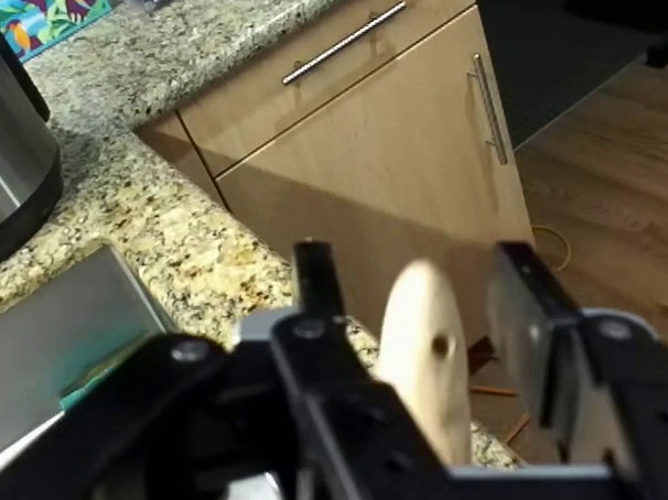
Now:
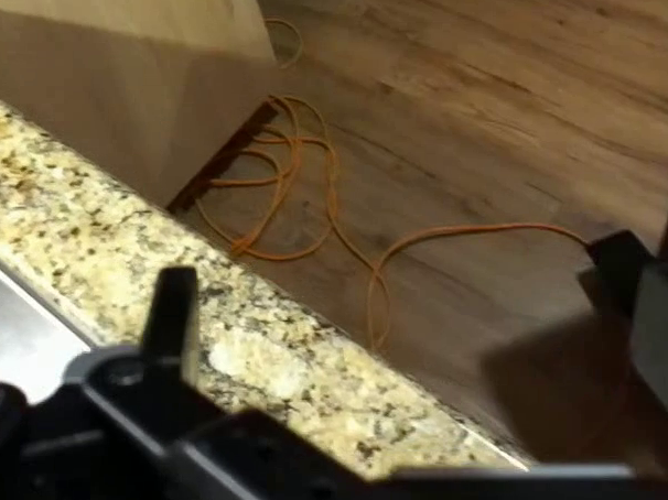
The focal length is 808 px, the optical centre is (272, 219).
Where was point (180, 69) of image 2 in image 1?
[434, 256]
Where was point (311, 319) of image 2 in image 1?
hidden
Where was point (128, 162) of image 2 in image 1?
hidden
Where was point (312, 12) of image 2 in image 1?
[583, 222]
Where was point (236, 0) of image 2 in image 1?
[502, 194]
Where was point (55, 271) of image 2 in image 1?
hidden
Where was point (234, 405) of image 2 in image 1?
out of view
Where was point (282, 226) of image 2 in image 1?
[528, 443]
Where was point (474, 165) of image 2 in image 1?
out of view
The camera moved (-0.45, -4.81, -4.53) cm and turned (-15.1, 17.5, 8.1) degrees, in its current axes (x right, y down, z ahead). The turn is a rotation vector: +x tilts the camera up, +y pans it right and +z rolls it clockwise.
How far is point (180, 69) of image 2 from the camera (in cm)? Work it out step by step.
In image 1: (434, 256)
Lens distortion: small
With the camera's turn undone = (434, 256) rotated by (15.1, -17.5, -8.1) degrees = (173, 34)
Parallax in y = 34 − 69 = -35 px
Pixels from centre = 34 − 219 = -185 px
Depth = (focal length × move down − pixels from centre × move ahead) ÷ parallax = (808 × (-4.81) − (-185) × (-4.53)) ÷ (-35) = (-3886.48 − 838.05) ÷ (-35) = -4724.53 ÷ (-35) = 135.0 cm
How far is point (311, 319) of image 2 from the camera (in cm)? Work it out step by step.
In image 1: hidden, so can't triangulate
Depth by eye ≈ 48.9 cm
